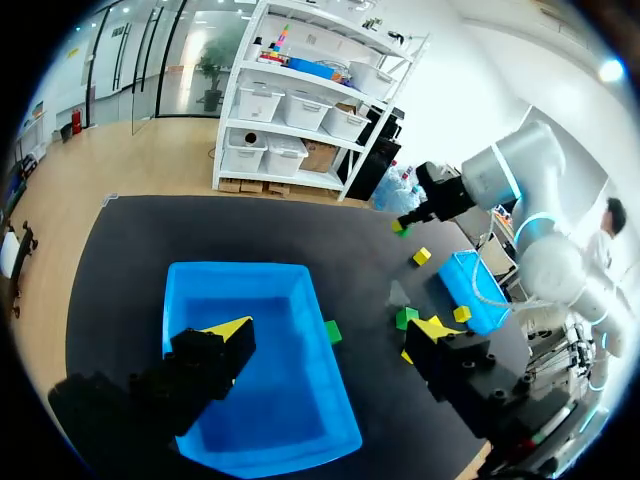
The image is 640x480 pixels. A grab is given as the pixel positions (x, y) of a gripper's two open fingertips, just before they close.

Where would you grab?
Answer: [[418, 248], [424, 271]]

